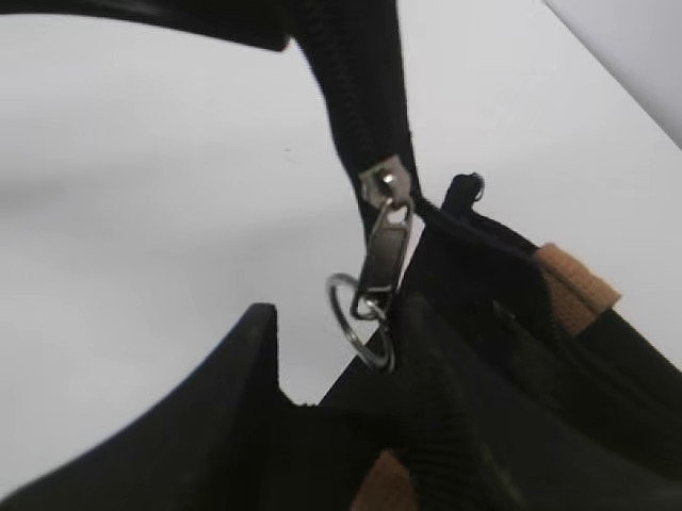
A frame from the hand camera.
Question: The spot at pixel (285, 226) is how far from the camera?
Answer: 15 inches.

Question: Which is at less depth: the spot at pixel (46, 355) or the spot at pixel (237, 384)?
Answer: The spot at pixel (237, 384).

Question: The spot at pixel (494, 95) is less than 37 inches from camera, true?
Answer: Yes.

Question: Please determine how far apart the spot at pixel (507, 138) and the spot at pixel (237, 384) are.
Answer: 15 inches.

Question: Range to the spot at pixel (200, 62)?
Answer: 18 inches.

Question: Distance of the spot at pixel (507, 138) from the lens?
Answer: 17 inches.

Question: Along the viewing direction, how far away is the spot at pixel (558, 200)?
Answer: 16 inches.

